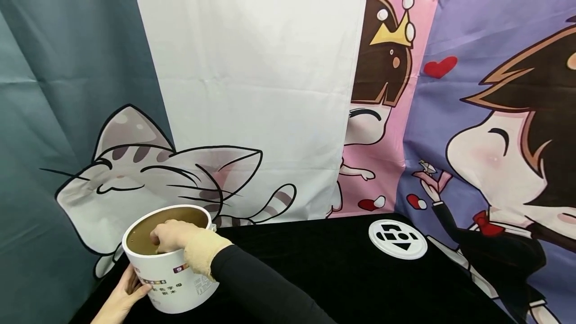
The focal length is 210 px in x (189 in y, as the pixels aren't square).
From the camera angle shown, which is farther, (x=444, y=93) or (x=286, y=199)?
(x=286, y=199)

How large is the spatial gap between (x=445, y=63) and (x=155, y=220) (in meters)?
0.86

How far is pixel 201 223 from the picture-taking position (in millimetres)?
593

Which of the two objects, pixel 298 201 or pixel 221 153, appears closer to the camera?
pixel 221 153

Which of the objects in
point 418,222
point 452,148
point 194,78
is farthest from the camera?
point 418,222

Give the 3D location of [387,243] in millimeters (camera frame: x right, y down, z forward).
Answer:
(324, 296, 689)

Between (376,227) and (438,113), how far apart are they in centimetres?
46.3

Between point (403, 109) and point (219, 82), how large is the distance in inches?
21.39

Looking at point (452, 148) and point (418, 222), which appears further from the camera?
point (418, 222)

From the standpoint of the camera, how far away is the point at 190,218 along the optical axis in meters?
0.58

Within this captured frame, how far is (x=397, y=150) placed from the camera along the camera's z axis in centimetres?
67.6

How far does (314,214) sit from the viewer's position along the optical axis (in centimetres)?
80.9

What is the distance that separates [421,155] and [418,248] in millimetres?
336

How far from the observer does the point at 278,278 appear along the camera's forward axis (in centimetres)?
32.6

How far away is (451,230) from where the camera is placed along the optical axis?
608 millimetres

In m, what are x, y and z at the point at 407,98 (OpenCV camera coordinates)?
(0.356, -0.214, 0.634)

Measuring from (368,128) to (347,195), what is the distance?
315mm

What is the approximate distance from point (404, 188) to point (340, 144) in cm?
33.7

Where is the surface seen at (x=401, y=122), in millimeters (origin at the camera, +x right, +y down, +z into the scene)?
(353, -138, 659)

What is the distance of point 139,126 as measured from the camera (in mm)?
568

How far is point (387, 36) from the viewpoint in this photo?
1.744ft

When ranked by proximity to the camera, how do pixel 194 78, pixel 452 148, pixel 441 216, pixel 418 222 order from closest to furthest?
pixel 194 78 → pixel 452 148 → pixel 441 216 → pixel 418 222

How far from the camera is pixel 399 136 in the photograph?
66.9 cm
